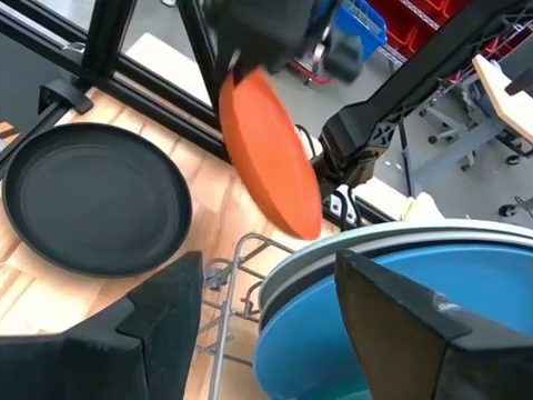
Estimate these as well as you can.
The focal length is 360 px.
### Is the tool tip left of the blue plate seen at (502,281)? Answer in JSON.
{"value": true}

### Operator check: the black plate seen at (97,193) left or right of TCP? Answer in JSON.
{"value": "left"}

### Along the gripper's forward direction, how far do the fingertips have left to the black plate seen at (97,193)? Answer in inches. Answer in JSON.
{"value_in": 11.3}

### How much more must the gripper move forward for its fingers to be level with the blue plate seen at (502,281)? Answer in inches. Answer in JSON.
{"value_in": 4.6}

